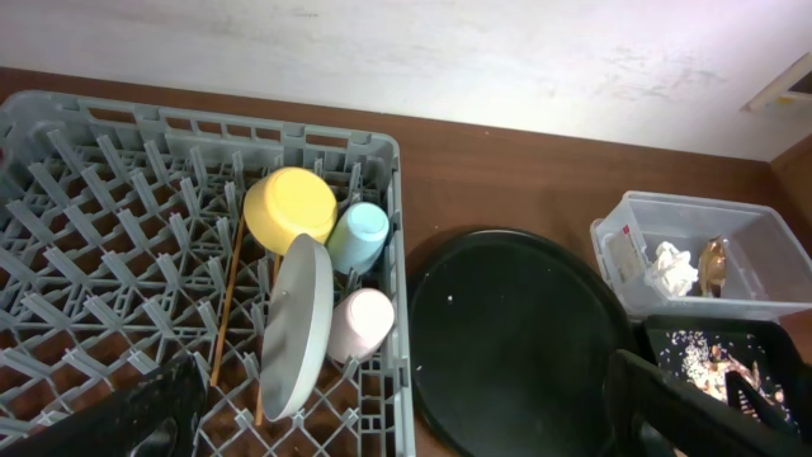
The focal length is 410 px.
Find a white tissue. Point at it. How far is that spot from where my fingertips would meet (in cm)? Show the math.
Where the fingertips would meet: pixel (402, 374), depth ≈ 9.5 cm
White tissue: pixel (673, 272), depth ≈ 66.9 cm
Ahead = object depth − fingertip depth = 66.9 − 9.5 = 57.4 cm
Right of the fingertips ≈ 43.7 cm
Down from the fingertips ≈ 3.7 cm
Distance = √(ahead² + right² + down²) = √(57.4² + 43.7² + 3.7²) = 72.2 cm
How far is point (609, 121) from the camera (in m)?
0.839
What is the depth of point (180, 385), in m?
0.086
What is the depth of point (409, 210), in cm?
66.7
